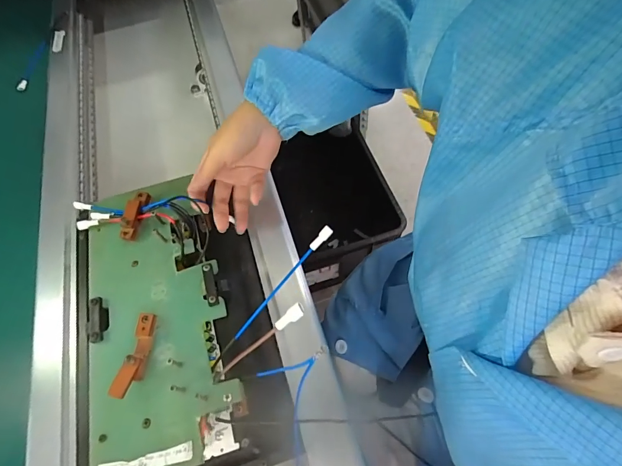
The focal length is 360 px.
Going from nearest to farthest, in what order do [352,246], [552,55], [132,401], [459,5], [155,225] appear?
[552,55], [459,5], [132,401], [155,225], [352,246]

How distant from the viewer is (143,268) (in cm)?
38.4

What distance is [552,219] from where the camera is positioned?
0.22 metres

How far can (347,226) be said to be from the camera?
1.30m

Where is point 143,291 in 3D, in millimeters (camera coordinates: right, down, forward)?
(-172, 60, 371)

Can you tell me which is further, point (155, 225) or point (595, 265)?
point (155, 225)

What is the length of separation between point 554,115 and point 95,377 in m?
0.42

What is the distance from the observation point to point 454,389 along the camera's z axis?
0.934 ft

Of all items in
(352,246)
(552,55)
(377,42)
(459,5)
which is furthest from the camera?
(352,246)

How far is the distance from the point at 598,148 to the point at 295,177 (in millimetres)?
1062

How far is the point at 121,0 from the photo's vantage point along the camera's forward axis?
719mm

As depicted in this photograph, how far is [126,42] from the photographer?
80.5 centimetres

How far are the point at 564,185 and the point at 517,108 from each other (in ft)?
0.24

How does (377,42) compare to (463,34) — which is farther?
(377,42)

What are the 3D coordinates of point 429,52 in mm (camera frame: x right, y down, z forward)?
(109, -166, 331)

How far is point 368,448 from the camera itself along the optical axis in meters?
0.46

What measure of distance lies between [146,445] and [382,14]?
44.4 cm

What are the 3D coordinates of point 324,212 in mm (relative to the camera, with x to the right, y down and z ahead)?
(49, -75, 1284)

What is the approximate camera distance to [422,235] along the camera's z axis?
1.132 feet

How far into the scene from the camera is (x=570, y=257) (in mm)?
177

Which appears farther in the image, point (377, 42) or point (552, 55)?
point (377, 42)

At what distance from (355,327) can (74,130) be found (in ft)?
1.69

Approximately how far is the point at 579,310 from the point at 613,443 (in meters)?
0.06
